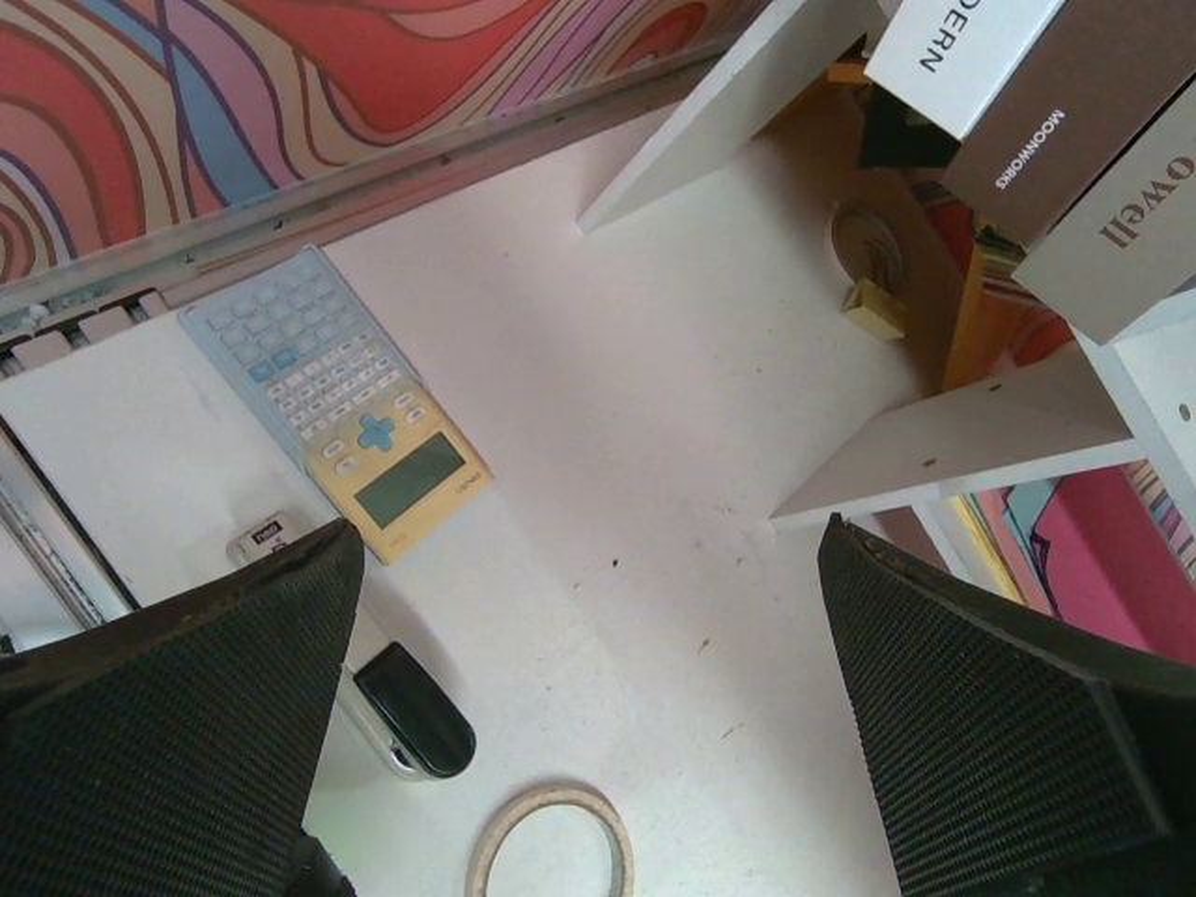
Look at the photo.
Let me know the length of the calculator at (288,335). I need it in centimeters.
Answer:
15.8 centimeters.
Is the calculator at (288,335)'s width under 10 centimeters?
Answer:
Yep.
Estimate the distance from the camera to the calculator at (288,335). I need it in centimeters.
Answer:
37.7 centimeters.
